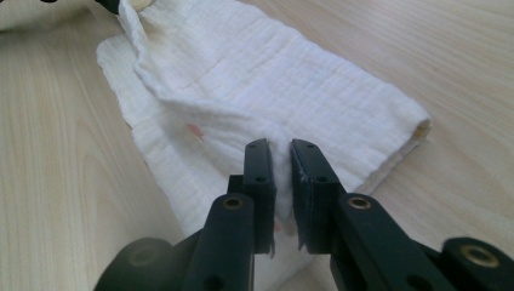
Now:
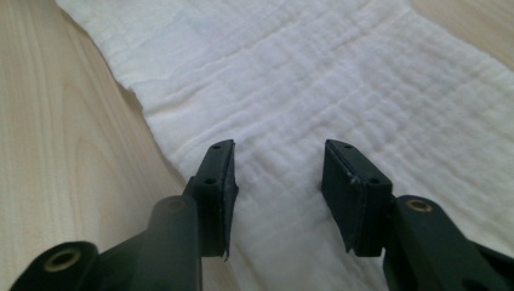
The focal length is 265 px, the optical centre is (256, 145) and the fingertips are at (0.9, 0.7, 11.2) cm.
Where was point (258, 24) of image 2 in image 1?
[203, 64]
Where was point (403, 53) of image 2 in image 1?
[292, 66]
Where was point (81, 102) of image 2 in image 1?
[88, 132]
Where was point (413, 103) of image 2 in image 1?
[297, 97]
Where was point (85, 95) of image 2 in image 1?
[91, 127]
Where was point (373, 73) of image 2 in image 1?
[275, 82]
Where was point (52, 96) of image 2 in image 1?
[70, 131]
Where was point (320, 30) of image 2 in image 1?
[241, 61]
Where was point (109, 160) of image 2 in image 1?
[104, 167]
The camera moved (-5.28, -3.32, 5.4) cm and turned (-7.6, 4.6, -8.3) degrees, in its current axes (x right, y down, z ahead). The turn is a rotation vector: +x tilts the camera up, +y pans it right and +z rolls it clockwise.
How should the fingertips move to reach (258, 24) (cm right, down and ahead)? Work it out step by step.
Same point in image 1: (203, 64)
Lens distortion: small
Without the rotation = (203, 64) rotated by (7.6, -4.6, 8.3) degrees = (193, 13)
Parallax in x = 193 - 258 = -65 px
Pixels from centre = 193 - 256 = -63 px
Depth = (focal length × move right - pixels from centre × move ahead) / parallax = (265 × (-5.28) - (-63) × 5.4) / (-65) = (-1399.2 - (-340.2)) / (-65) = -1059 / (-65) = 16.3 cm
Right of the camera = (x - centre x) × depth / focal length = (258 - 256) × 16.3 / 265 = 0.1 cm
Down from the camera = (y - centre y) × depth / focal length = (24 - 145) × 16.3 / 265 = -7.4 cm
From the fingertips = (right, down, depth) - fingertips = (0.1, -7.4, 16.3) - (0.9, 0.7, 11.2) = (-0.8, -8.1, 5.1) cm
If I closed now, would that point be between the fingertips? no
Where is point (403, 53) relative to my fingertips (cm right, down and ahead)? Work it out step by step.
Same point in image 1: (292, 66)
Lens distortion: small
Without the rotation = (292, 66) rotated by (7.6, -4.6, 8.3) degrees = (286, 32)
Parallax in x = 286 - 403 = -117 px
Pixels from centre = 286 - 256 = 30 px
Depth = (focal length × move right - pixels from centre × move ahead) / parallax = (265 × (-5.28) - 30 × 5.4) / (-117) = (-1399.2 - 162) / (-117) = -1561.2 / (-117) = 13.3 cm
Right of the camera = (x - centre x) × depth / focal length = (403 - 256) × 13.3 / 265 = 7.4 cm
Down from the camera = (y - centre y) × depth / focal length = (53 - 145) × 13.3 / 265 = -4.6 cm
From the fingertips = (right, down, depth) - fingertips = (7.4, -4.6, 13.3) - (0.9, 0.7, 11.2) = (6.5, -5.3, 2.1) cm
If I closed now, would that point be between the fingertips? no
